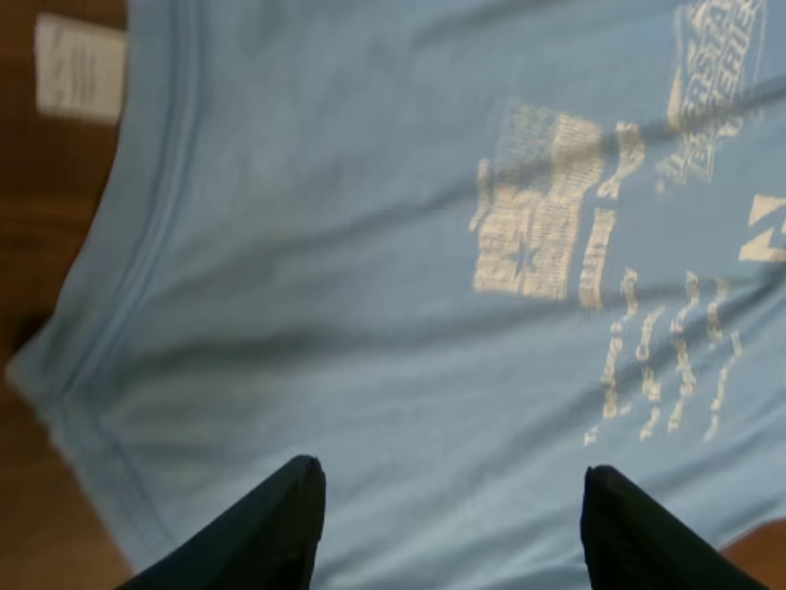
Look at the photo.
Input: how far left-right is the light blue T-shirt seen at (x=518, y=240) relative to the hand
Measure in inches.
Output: right 1.1 inches
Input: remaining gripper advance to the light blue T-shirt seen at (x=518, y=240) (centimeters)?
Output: roughly 15.8 centimeters
